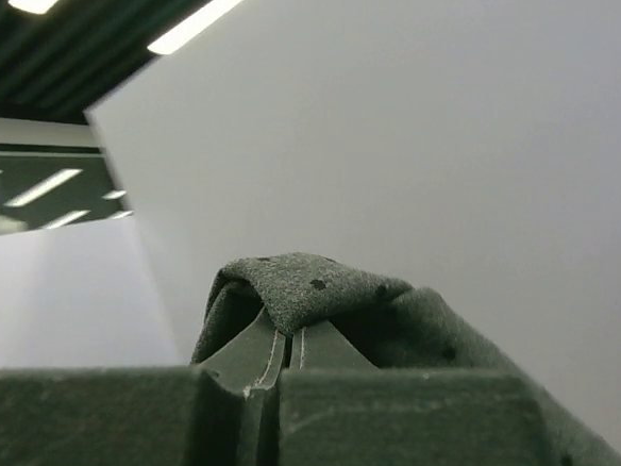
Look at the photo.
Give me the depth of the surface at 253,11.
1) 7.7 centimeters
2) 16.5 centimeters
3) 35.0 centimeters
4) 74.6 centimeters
4) 74.6 centimeters
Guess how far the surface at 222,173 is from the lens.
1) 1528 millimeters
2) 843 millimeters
2) 843 millimeters
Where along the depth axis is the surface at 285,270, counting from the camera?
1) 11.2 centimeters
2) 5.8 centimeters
1) 11.2 centimeters
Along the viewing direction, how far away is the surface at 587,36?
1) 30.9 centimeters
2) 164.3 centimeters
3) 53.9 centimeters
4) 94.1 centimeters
3) 53.9 centimeters
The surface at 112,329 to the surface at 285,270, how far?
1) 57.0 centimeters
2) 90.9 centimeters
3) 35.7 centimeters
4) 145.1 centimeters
2) 90.9 centimeters
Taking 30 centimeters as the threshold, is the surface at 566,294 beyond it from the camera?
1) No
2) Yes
2) Yes
